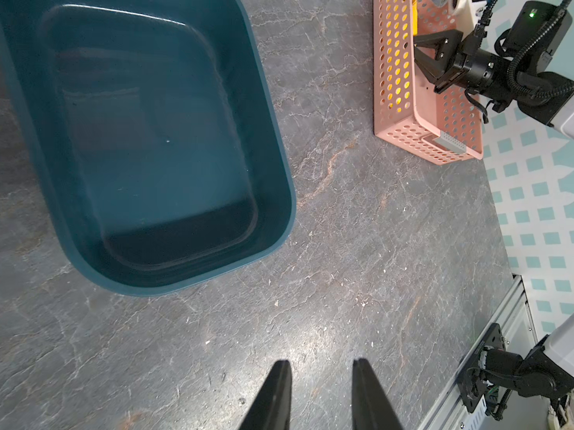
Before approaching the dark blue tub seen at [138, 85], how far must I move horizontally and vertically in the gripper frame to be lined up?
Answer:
To center the dark blue tub seen at [138, 85] on the tool axis, the gripper moves 0.162 m to the left and 0.088 m up.
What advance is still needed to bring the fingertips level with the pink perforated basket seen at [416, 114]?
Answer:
Roughly 0.320 m.
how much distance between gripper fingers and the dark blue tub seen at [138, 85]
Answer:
0.275 m.
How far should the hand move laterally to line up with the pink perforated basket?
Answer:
Roughly 0.134 m to the right for the pink perforated basket.
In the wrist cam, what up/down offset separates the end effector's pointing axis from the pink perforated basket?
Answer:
A correction of 0.055 m up.
